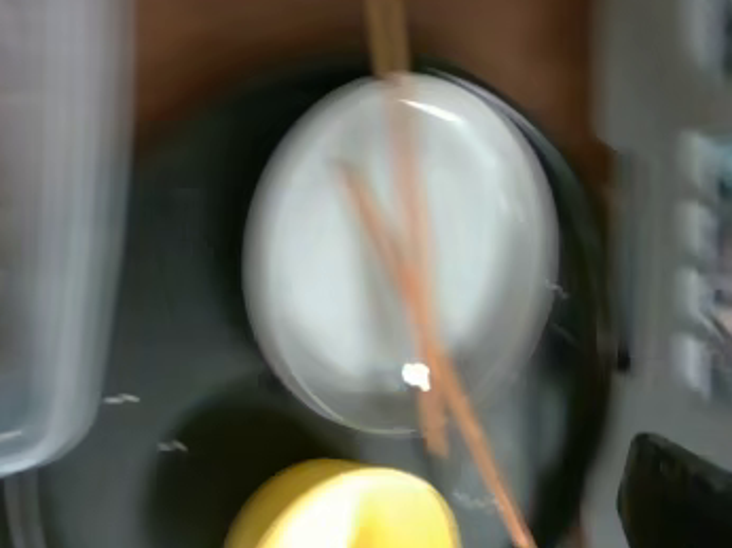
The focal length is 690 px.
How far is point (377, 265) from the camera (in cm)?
37.0
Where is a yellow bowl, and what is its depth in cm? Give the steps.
Location: (341, 540)
Edge pixels: (229, 535), (458, 535)
Apparent size = 458 - 229 = 229 px
Physical size ~ 11.5 cm
Depth = focal length * physical size / apparent size = 690 * 11.5 / 229 = 34.7 cm
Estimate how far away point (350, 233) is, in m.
0.360
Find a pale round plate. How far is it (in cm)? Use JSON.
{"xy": [326, 314], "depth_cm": 35.6}
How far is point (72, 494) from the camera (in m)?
0.304
